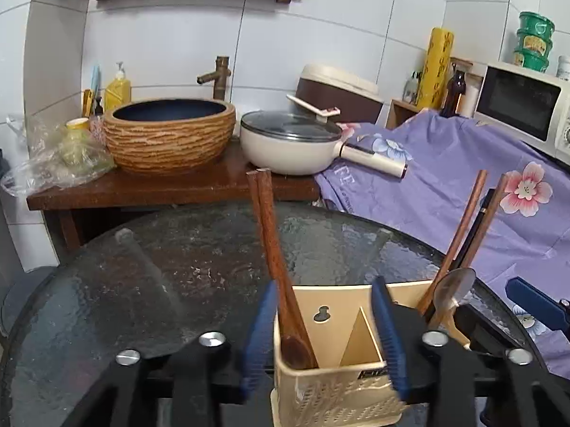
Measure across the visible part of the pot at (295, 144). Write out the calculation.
Real span ≈ 36.4 cm
Opposite edges: (240, 138), (378, 153)
Span in the image = √((378 − 240)² + (153 − 138)²) = 139 px
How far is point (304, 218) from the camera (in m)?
0.605
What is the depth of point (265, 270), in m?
0.443
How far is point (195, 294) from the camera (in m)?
0.369
